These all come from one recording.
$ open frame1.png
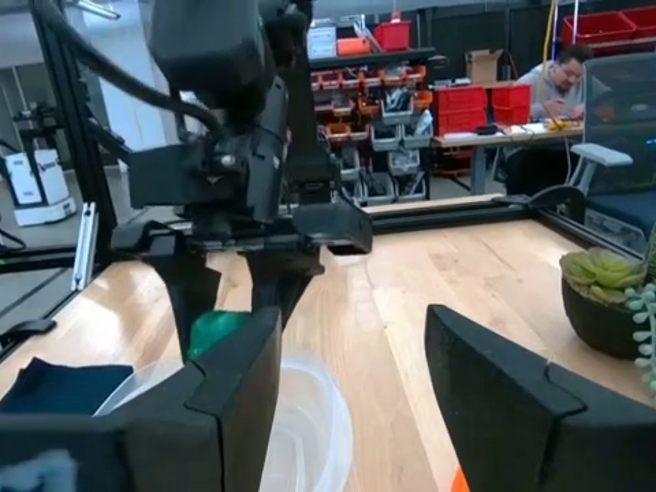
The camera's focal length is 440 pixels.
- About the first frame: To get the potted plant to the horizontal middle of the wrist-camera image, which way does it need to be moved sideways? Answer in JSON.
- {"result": "left"}
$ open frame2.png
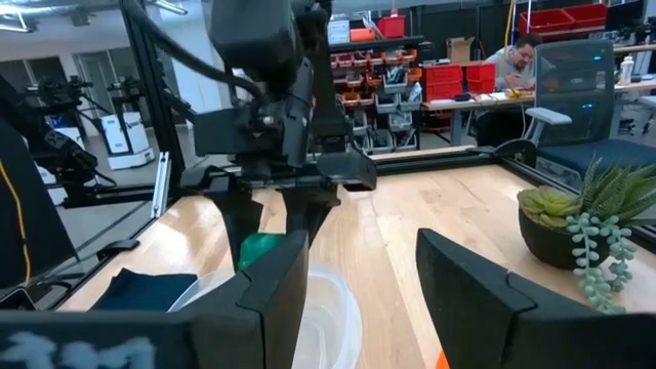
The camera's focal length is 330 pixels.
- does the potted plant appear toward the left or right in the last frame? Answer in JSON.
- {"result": "right"}
